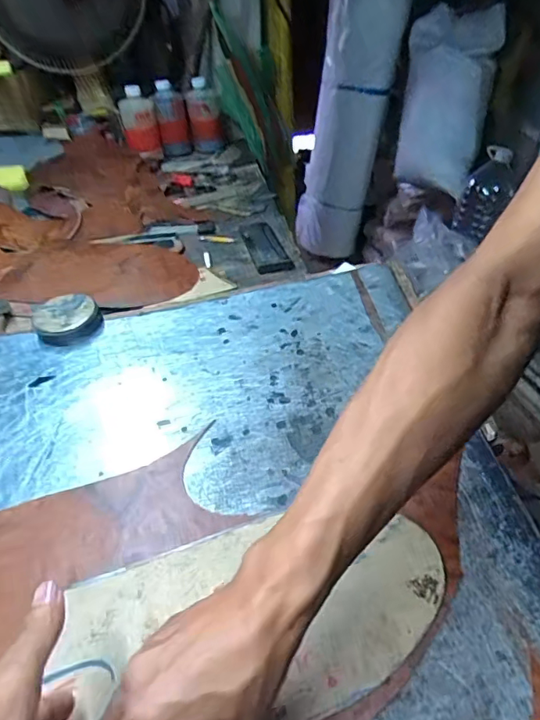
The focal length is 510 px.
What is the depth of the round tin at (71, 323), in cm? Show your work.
Endpoints: (31, 320), (103, 320)
True size ≈ 9.2 cm
Size in the image = 103 - 31 = 72 px
Distance from the camera = focal length · true size / size in the image = 510 · 9.2 / 72 = 65.2 cm
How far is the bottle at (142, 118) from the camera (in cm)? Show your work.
Endpoints: (131, 85), (147, 158)
True size ≈ 16.6 cm
Size in the image = √((147 - 131)² + (158 - 85)²) = 75 px
Distance from the camera = focal length · true size / size in the image = 510 · 16.6 / 75 = 112.9 cm
